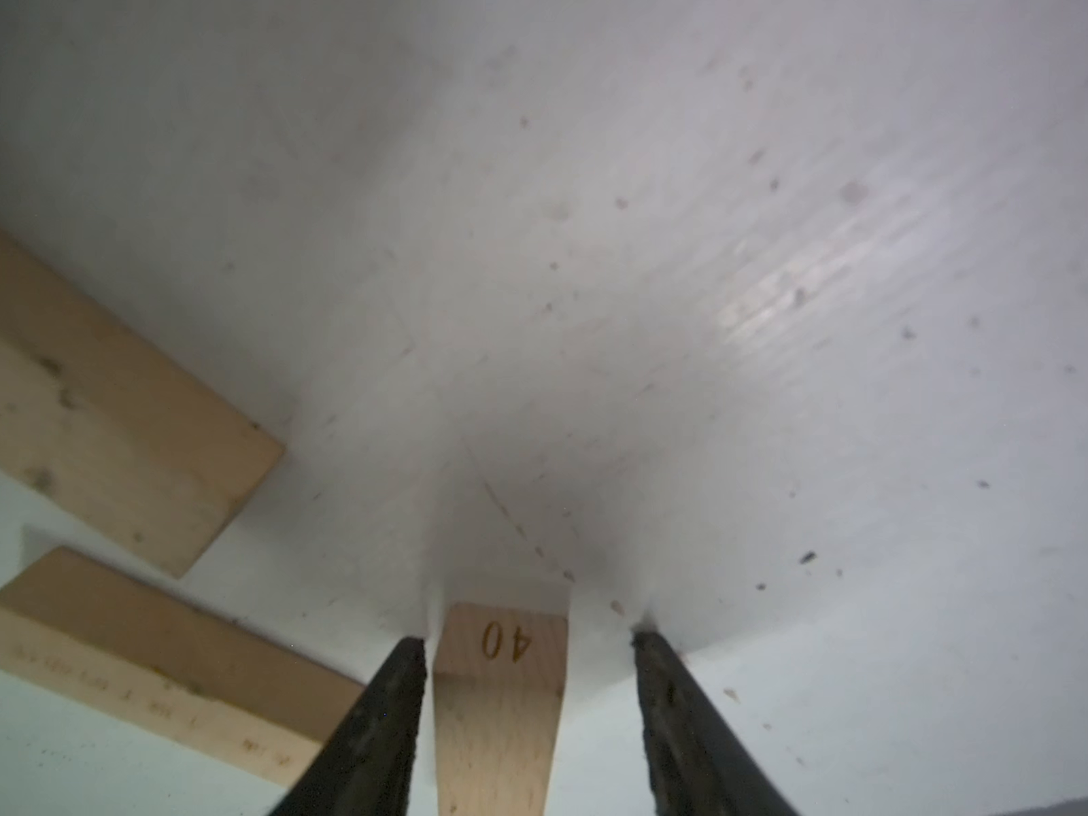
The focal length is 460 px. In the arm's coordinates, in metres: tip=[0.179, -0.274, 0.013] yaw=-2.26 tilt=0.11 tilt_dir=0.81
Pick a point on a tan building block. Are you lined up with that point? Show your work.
Tan building block: at (498, 706)
Going straight down, the gripper lands at: (536, 660)
Offset right in the image ≈ -0.006 m
Offset up in the image ≈ 0.003 m
Image right, in the arm's axes = (cos(yaw), sin(yaw)) = (cos(-2.26), sin(-2.26)) = (-0.636, -0.772)
Image up, in the arm's axes = (-sin(yaw), cos(yaw)) = (0.772, -0.636)
Move = offset right × image right + offset up × image up = -0.006 × (-0.636, -0.772) + 0.003 × (0.772, -0.636) = (0.006, 0.003) m
New position = tip + move = (0.179, -0.274) + (0.006, 0.003) = (0.185, -0.271) m
Length of the move = √(0.006² + 0.003²) = 0.007 m
Lined up (within 0.02 m)? 0.007 < 0.02, so yes
